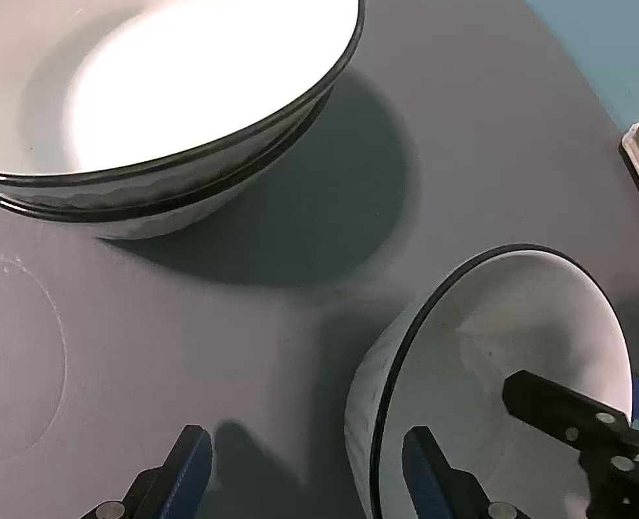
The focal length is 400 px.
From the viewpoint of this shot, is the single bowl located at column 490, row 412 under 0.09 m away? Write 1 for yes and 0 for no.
0
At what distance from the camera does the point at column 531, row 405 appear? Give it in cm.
11.9
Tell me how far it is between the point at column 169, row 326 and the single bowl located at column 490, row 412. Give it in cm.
12.2
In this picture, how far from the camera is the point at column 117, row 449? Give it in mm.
106
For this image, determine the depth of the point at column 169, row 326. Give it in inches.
4.8
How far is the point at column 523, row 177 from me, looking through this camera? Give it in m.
0.183
